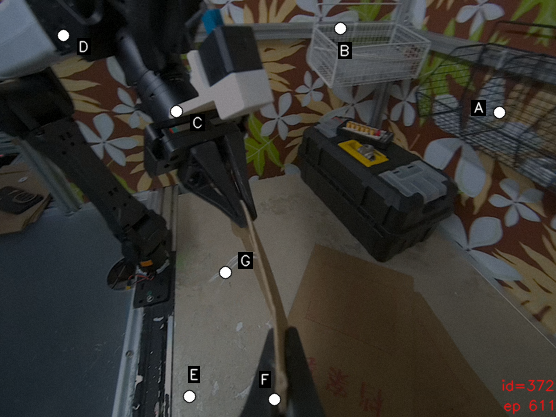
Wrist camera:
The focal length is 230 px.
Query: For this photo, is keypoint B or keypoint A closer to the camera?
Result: keypoint A
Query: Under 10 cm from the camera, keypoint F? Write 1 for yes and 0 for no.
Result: 1
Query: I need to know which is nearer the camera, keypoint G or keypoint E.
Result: keypoint E
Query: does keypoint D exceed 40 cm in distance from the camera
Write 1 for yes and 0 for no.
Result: 0
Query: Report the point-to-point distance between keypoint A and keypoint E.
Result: 79.9 cm
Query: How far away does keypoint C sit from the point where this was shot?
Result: 19.4 cm
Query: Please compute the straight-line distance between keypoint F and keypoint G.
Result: 52.5 cm
